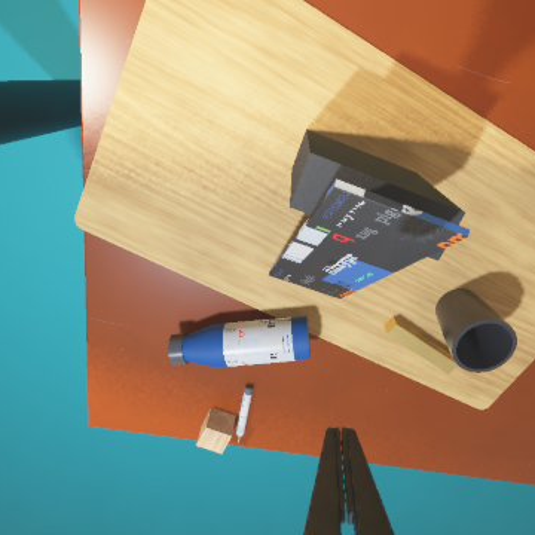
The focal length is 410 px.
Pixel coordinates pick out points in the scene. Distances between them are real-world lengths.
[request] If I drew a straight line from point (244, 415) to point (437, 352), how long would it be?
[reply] 223 mm.
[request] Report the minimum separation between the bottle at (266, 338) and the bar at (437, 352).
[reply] 78 mm.
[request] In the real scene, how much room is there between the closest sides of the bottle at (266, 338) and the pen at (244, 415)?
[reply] 50 mm.
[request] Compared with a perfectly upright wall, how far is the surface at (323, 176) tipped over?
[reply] 90°.
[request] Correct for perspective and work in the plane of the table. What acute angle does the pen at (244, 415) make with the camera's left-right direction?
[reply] 80°.
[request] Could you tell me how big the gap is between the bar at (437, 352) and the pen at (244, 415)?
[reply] 159 mm.
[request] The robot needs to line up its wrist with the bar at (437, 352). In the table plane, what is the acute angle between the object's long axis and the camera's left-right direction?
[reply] 34°.
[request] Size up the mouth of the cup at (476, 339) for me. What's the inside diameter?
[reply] 49 mm.
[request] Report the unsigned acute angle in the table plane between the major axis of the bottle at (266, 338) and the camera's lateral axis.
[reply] 8°.
